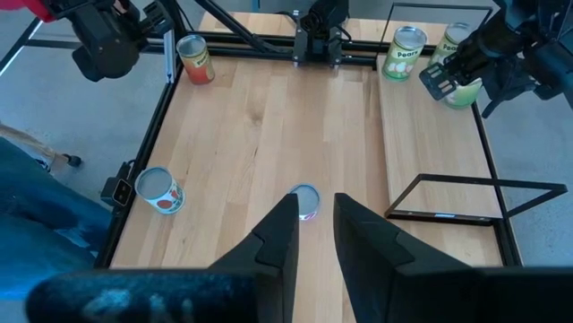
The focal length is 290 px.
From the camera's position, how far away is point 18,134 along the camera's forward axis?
111.4 cm

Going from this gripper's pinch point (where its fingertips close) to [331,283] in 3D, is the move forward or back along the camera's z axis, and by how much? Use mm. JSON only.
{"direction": "forward", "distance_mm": 400}

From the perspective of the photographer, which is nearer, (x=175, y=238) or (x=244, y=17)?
(x=175, y=238)

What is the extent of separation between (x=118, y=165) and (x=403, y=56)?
1.445 m

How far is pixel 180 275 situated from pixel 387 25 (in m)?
0.907

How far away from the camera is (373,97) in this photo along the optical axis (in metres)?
0.719

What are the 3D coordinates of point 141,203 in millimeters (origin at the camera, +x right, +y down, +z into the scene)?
(-296, 90, 591)

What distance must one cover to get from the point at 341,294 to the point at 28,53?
2520mm

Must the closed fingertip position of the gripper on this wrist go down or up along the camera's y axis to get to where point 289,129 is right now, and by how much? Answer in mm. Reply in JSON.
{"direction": "up", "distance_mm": 87}

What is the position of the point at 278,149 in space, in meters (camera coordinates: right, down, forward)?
(-0.016, -0.022, 0.648)

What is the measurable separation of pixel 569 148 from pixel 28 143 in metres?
2.679

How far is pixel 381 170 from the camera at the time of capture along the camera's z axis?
0.616m

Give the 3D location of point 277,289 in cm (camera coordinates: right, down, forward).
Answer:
(-0.2, 2.6, 5.7)

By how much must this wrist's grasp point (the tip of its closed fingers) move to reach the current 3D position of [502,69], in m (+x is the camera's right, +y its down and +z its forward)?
(0.297, -0.146, 0.296)

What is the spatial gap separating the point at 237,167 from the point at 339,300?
0.327m

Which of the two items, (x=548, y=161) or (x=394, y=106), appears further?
(x=548, y=161)

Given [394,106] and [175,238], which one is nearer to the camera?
[175,238]

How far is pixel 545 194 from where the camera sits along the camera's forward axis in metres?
0.420

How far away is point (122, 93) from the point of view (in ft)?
5.708

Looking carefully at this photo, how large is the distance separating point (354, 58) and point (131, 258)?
2.276 feet

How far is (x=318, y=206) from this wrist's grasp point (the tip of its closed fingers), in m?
0.452

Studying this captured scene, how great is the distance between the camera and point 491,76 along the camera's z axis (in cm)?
42.5

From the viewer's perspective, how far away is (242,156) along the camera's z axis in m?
0.641

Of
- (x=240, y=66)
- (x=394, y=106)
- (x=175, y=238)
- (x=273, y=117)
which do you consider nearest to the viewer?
(x=175, y=238)

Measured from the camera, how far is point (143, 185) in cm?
52.5

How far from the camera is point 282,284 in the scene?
0.062m

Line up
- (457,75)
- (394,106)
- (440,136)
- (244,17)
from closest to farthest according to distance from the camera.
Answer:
(457,75)
(440,136)
(394,106)
(244,17)
